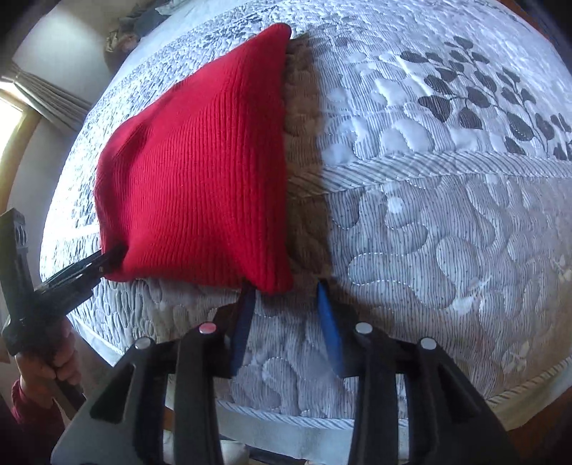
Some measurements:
pixel 286,268 distance from viewpoint (inches) = 4.4
real distance pixel 286,268 to pixel 335,58 (inches) = 7.2
sensor-to-pixel 303,338 distance (inches) = 4.5
nearer item, pixel 335,58 vs pixel 282,376 = pixel 282,376
